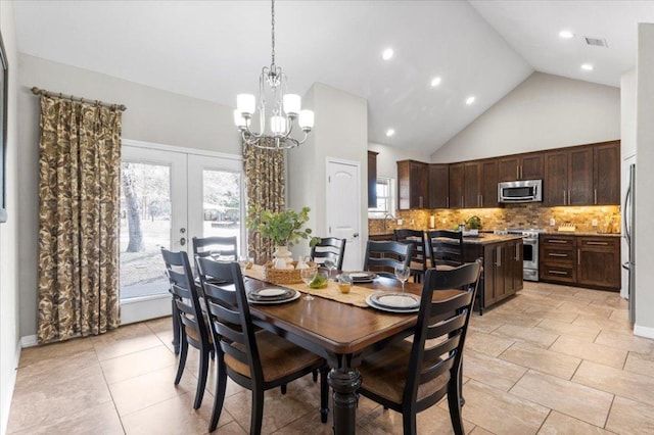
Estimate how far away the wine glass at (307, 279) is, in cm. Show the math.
Opposite edges: (309, 266), (309, 298)
True span: about 20.7 cm
Span in the image = 298 - 266 = 32 px
Focal length: about 330 px
Depth = focal length * true span / span in the image = 330 * 20.7 / 32 = 213.5 cm
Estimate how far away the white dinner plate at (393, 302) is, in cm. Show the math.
Opposite edges: (367, 300), (420, 302)
True span: about 29.0 cm
Span in the image = sqrt((420 - 367)^2 + (302 - 300)^2) = 53 px
Depth = focal length * true span / span in the image = 330 * 29.0 / 53 = 180.6 cm
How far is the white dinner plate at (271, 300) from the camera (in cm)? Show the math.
Opposite edges: (247, 300), (300, 295)
True span: about 29.4 cm
Span in the image = sqrt((300 - 247)^2 + (300 - 295)^2) = 53 px
Depth = focal length * true span / span in the image = 330 * 29.4 / 53 = 183.1 cm
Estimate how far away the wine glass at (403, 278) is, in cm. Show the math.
Opposite edges: (396, 267), (404, 291)
True span: about 15.9 cm
Span in the image = sqrt((404 - 396)^2 + (291 - 267)^2) = 25 px
Depth = focal length * true span / span in the image = 330 * 15.9 / 25 = 209.9 cm
